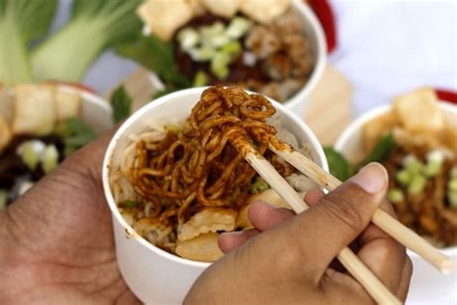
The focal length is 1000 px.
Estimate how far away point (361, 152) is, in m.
0.669
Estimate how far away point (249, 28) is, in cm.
66.3
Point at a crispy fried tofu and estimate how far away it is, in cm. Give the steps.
Position in the image: (419, 111)
Edge pixels: (395, 97), (443, 126)
Size in pixels = sqrt((443 - 395)**2 + (126 - 97)**2) = 56 px
Physical size ~ 3.7 cm
Distance from the camera = focal length * physical size / size in pixels = 1000 * 3.7 / 56 = 66.1 cm
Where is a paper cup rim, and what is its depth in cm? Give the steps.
Position in the image: (141, 114)
Edge pixels: (106, 199), (295, 116)
Size in pixels = sqrt((295 - 106)**2 + (199 - 116)**2) = 206 px
Physical size ~ 9.5 cm
Distance from the camera = focal length * physical size / size in pixels = 1000 * 9.5 / 206 = 46.1 cm
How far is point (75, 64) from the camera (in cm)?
71.0
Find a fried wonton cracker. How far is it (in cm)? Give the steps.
Position in the image: (208, 222)
Edge pixels: (179, 232), (235, 213)
Size in pixels = sqrt((235 - 179)**2 + (232 - 213)**2) = 59 px
Physical size ~ 2.6 cm
Distance from the camera = focal length * physical size / size in pixels = 1000 * 2.6 / 59 = 44.1 cm
